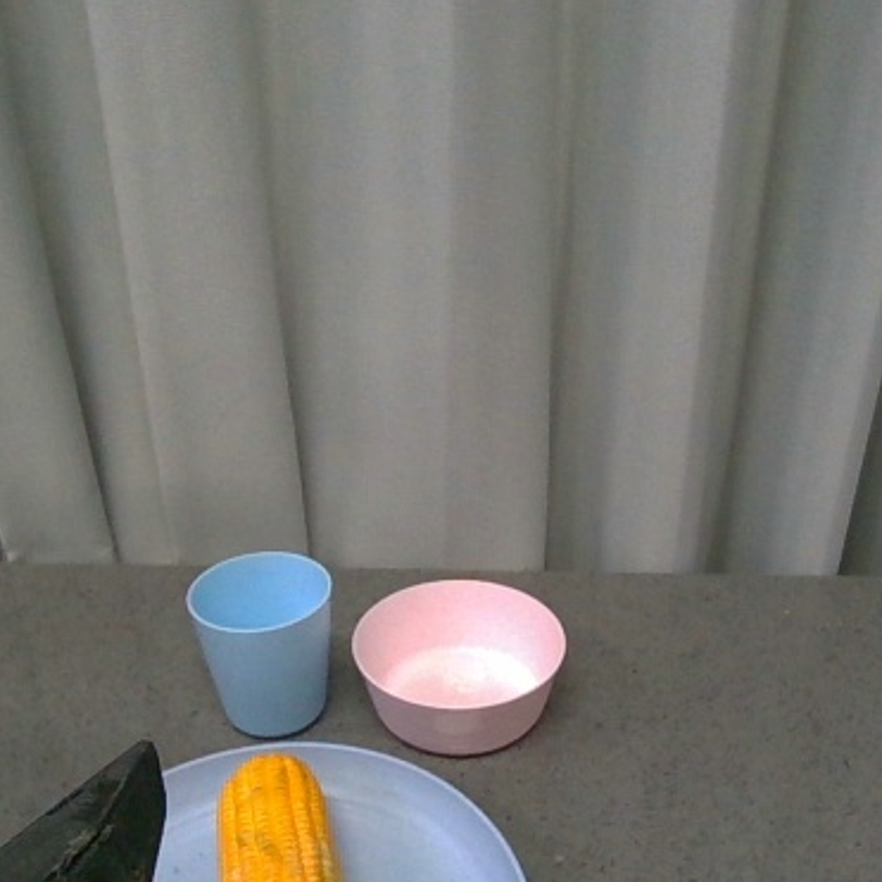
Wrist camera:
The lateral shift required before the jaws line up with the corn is 0.080 metres to the left.
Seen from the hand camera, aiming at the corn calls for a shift down.
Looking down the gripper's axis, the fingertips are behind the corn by 0.191 metres.
